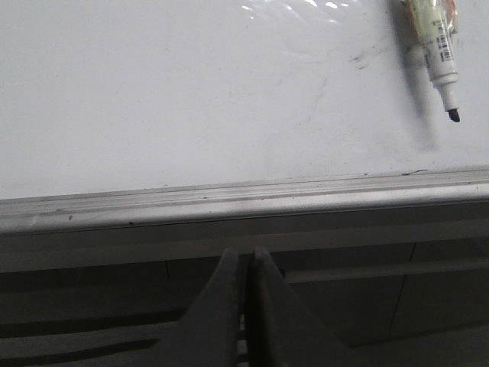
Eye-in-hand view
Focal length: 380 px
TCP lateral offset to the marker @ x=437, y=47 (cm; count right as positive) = 11
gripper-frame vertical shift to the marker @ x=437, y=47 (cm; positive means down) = -6
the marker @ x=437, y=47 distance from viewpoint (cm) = 22
